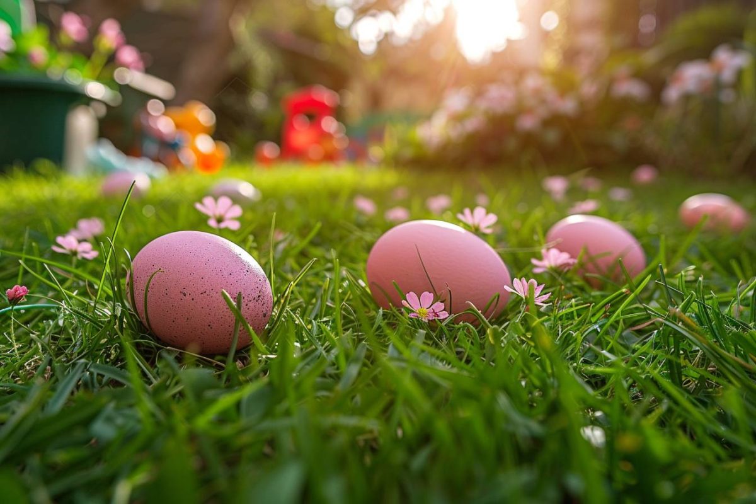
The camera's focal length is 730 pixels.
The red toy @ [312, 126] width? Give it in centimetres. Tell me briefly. 17.2 centimetres
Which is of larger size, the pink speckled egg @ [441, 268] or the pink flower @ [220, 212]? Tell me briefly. That would be the pink speckled egg.
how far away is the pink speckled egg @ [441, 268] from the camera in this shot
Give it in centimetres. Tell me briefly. I'd say 30.1 centimetres.
